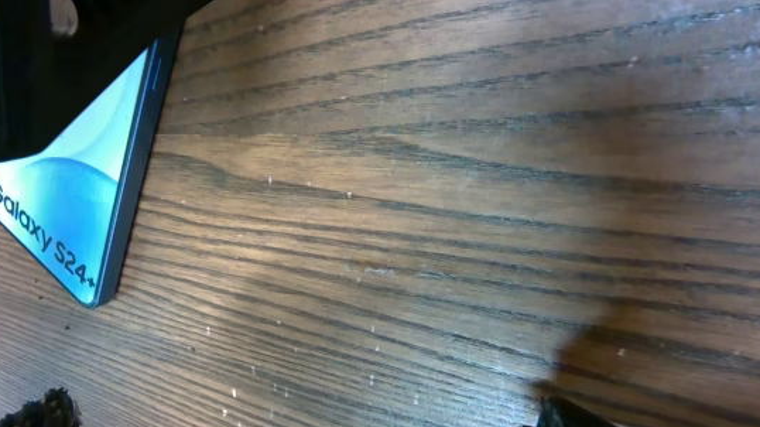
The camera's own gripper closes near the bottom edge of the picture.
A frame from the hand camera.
- Would the gripper have to move left or right to meet the phone located at <67, 190>?
- Left.
- How far must the end effector move forward until its tips are level with the phone located at <67, 190>?
- 85 mm.
